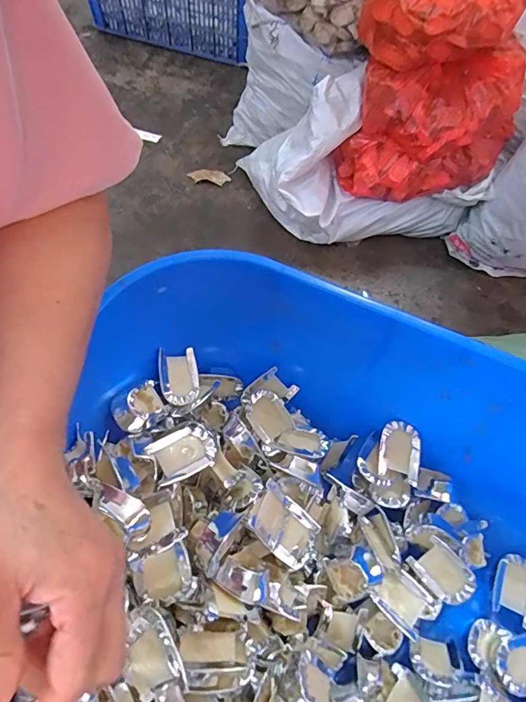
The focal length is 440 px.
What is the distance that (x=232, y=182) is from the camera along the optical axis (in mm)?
1229

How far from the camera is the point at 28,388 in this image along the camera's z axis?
9.10 inches

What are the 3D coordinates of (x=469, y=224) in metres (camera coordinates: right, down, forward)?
(0.534, -0.331, 1.110)

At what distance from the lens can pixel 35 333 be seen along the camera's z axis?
9.44 inches

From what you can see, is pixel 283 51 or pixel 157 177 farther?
pixel 157 177

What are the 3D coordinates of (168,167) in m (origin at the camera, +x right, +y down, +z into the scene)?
(-0.272, -0.534, 1.228)

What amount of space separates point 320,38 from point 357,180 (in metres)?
0.347

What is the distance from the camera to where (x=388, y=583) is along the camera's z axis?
407mm

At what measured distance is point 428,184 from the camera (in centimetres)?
102.1

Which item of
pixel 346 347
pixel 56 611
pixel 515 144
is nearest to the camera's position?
pixel 56 611

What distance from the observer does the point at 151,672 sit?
0.301 m

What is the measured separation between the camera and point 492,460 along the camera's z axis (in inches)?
17.06

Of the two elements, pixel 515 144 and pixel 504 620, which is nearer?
pixel 504 620

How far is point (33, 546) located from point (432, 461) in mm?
377

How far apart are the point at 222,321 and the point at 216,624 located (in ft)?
0.809

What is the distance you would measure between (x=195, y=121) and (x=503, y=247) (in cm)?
97.0

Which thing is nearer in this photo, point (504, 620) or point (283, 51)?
point (504, 620)

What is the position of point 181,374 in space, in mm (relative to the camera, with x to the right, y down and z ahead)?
(-81, 22, 437)

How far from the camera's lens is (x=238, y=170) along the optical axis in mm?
1245

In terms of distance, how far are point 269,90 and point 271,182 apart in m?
0.275

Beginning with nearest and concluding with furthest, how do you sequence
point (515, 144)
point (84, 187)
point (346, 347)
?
point (84, 187) → point (346, 347) → point (515, 144)

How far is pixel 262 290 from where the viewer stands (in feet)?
1.311

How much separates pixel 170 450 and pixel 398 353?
0.706 feet
